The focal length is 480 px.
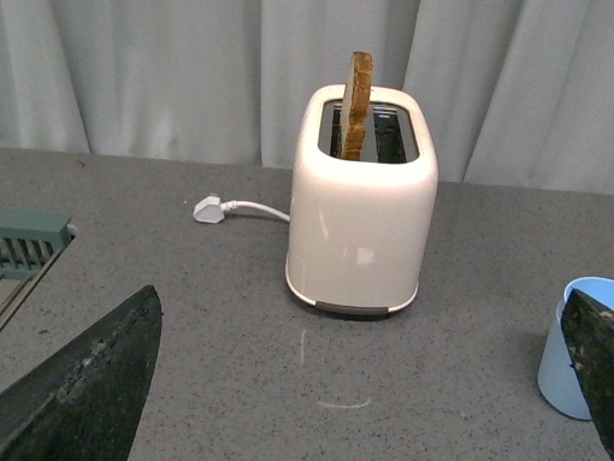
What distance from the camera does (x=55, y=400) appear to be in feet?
0.222

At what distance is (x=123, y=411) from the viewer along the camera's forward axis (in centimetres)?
8.5

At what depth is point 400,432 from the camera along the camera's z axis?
0.385 metres

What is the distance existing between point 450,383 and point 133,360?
39.0 cm

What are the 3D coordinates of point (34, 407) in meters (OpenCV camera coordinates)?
(-0.037, 0.024, 0.067)

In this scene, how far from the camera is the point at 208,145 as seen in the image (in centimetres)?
73.5

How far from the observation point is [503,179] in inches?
27.57

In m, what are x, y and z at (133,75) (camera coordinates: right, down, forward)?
(-0.249, -0.223, 0.684)

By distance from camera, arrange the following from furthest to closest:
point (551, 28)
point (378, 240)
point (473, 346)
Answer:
point (551, 28)
point (473, 346)
point (378, 240)

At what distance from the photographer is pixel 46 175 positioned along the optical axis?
696 mm

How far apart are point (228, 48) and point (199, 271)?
0.312 meters

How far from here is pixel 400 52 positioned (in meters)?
0.632

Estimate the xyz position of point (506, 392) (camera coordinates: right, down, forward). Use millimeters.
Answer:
(174, 142, 419)

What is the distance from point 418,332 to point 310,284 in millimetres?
117

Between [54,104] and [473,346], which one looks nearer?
[473,346]

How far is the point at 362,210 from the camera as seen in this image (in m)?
0.404

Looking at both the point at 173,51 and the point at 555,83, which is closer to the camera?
the point at 555,83

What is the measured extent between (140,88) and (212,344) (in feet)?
1.403

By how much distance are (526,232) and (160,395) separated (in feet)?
1.579

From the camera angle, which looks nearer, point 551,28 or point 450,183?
point 551,28

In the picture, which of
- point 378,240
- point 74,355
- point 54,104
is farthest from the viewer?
point 54,104

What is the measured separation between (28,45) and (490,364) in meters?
0.701

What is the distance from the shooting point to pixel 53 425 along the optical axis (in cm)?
6.6
